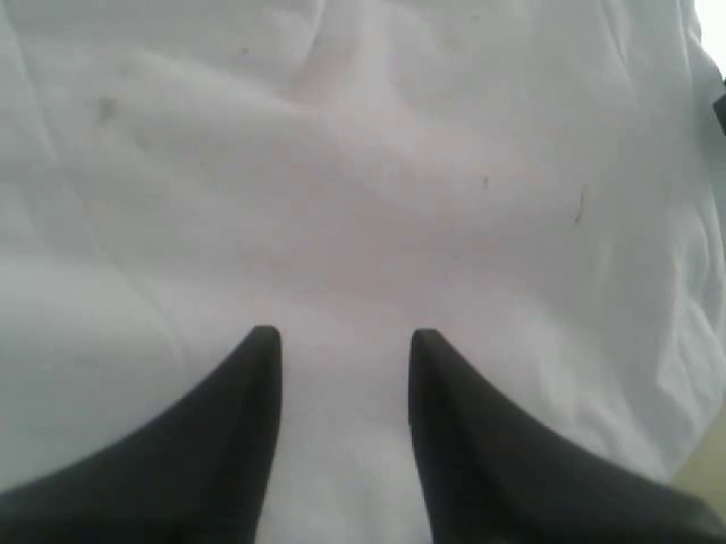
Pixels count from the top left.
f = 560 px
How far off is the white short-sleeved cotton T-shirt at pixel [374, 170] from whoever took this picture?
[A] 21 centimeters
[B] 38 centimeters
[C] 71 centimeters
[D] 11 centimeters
A
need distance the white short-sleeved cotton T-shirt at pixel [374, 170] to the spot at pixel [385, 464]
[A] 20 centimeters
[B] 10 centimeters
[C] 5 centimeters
B
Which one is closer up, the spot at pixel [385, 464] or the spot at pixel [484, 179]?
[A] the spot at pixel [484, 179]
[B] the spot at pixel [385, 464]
B
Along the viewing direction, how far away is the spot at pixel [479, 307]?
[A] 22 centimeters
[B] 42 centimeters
A
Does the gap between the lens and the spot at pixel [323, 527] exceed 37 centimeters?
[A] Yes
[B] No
B
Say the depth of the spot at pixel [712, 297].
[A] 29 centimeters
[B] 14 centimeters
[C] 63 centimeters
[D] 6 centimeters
A
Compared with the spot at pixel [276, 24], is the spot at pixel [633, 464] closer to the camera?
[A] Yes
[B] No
B
